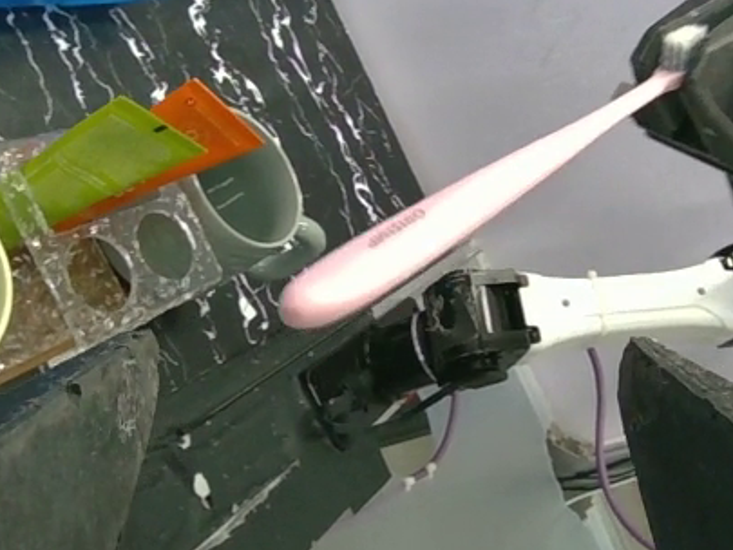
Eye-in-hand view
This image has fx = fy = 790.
What depth does the camera see pixel column 525, row 424 at?
A) 155.0 centimeters
B) 88.6 centimeters

B)

What depth does the camera see pixel column 4, row 507 at?
A) 9.4 centimeters
B) 15.0 centimeters

A)

What depth does the camera see pixel column 301, row 400 at?
A) 41.9 centimeters
B) 60.9 centimeters
C) 28.8 centimeters
D) 88.6 centimeters

B)

What depth does the camera see pixel column 487, row 406 at?
A) 83.4 centimeters
B) 166.1 centimeters

A)

What depth does the camera see pixel column 183, row 196 at?
A) 114.1 centimeters
B) 69.1 centimeters
C) 25.3 centimeters
D) 41.9 centimeters

D)

What depth does the camera see pixel column 399, row 458 at?
A) 98.0 centimeters
B) 67.4 centimeters

B)

